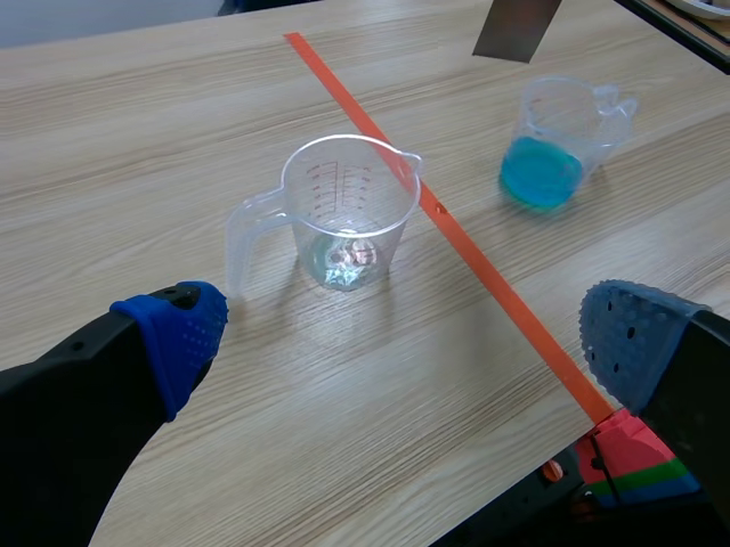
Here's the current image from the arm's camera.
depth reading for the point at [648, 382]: 9.0 cm
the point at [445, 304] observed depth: 35.8 cm
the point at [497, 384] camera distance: 32.6 cm
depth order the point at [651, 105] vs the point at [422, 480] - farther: The point at [651, 105]
